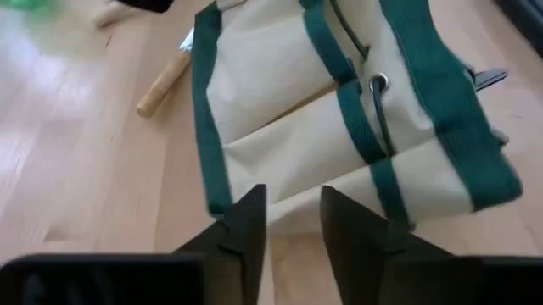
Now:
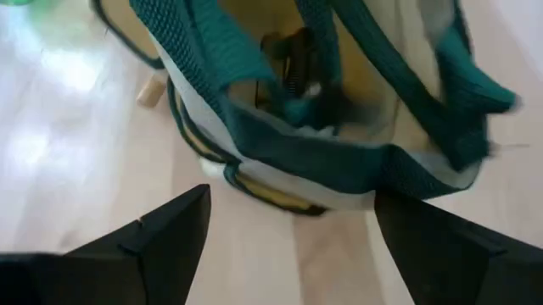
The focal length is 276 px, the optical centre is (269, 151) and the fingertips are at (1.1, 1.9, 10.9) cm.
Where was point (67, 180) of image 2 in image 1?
[54, 178]
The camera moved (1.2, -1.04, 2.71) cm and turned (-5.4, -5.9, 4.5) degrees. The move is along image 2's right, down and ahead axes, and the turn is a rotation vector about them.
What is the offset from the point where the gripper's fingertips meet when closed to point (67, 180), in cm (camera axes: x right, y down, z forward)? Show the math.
Same point in image 1: (54, 178)
Lens distortion: small
With the camera's turn undone = (54, 178) rotated by (5.4, 5.9, -4.5) degrees = (99, 165)
Parallax in x = 99 - 67 = 32 px
Pixels from centre = 99 - 269 = -170 px
Depth = (focal length * move right - pixels from centre * move ahead) / parallax = (276 * 1.2 - (-170) * 2.71) / 32 = (331.2 - (-460.7)) / 32 = 791.9 / 32 = 24.7 cm
Right of the camera ≈ -18.3 cm
Down from the camera ≈ 2.6 cm
From the fingertips = (right, down, depth) - fingertips = (-18.3, 2.6, 24.7) - (1.1, 1.9, 10.9) = (-19.4, 0.7, 13.8) cm
Would closing now pinch that exact spot? no
